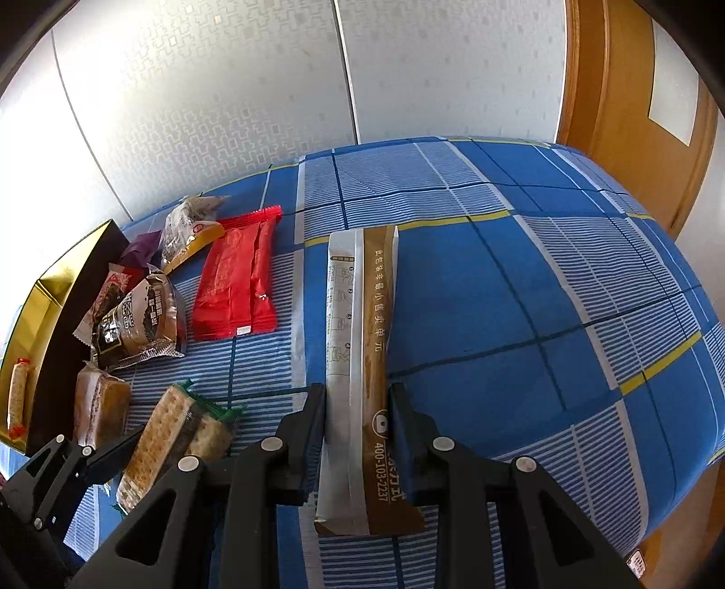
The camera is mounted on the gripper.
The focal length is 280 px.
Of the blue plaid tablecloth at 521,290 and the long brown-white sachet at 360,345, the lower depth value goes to the long brown-white sachet.
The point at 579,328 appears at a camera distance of 128 millimeters.
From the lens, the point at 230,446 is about 121 millimeters away.
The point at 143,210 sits 337 millimeters from the camera.
